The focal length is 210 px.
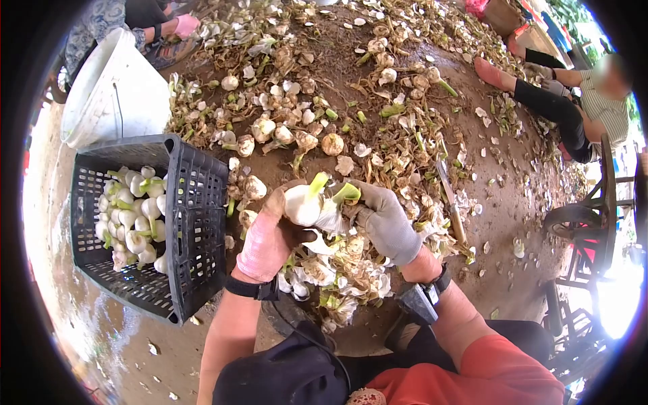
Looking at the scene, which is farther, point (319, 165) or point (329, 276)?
point (319, 165)

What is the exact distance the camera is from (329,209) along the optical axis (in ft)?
0.887

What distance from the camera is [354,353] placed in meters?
0.471

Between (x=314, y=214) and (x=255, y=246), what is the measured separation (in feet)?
0.284

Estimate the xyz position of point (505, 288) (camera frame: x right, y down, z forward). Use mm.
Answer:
(696, 363, 575)

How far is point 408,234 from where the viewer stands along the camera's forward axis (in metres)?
0.249

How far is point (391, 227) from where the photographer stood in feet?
0.798

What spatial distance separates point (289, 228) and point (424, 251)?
0.638 ft

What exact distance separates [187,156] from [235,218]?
8.39 inches

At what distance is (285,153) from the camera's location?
18.27 inches

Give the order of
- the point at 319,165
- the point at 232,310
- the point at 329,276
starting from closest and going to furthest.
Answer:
the point at 232,310 → the point at 329,276 → the point at 319,165

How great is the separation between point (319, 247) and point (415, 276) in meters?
0.187

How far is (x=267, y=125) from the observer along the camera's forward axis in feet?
1.389

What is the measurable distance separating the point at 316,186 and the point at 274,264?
0.408ft

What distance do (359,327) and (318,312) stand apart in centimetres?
13.0

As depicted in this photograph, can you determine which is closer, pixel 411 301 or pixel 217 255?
pixel 411 301

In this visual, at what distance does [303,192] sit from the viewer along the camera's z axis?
0.259m

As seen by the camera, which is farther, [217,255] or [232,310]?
[217,255]

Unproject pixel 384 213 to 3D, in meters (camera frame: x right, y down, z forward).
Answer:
(0.061, 0.017, 0.254)

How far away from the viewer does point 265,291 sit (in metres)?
0.265

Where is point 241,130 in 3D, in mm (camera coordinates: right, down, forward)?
(-232, -170, 451)

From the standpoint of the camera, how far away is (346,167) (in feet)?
1.561

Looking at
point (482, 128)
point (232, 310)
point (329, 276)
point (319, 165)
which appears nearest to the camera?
point (232, 310)
